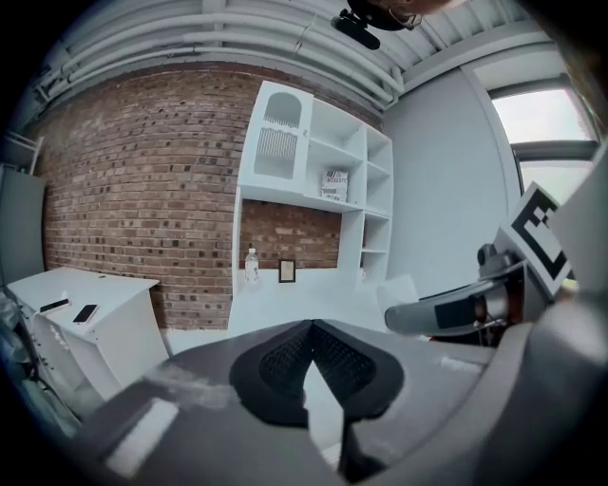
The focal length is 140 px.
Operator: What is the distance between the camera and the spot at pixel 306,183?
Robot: 90.2 cm
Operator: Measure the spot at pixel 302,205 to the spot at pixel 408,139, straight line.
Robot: 126.6 cm
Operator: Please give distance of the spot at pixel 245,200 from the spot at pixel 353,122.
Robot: 90.9 cm
